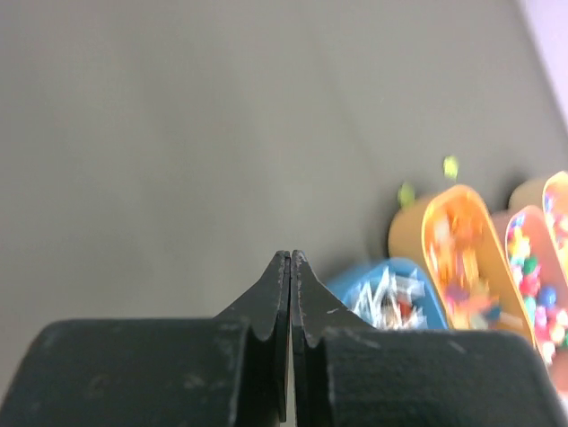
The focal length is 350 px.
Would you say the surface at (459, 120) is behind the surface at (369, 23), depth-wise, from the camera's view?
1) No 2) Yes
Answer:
2
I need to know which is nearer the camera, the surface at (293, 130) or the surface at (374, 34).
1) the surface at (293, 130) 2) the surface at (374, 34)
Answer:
1
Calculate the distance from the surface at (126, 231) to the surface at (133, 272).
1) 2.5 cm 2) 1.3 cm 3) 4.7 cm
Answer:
1
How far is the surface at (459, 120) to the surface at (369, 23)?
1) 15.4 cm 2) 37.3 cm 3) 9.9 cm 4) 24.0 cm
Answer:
1
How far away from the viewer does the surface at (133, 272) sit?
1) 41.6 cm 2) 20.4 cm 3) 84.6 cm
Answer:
2
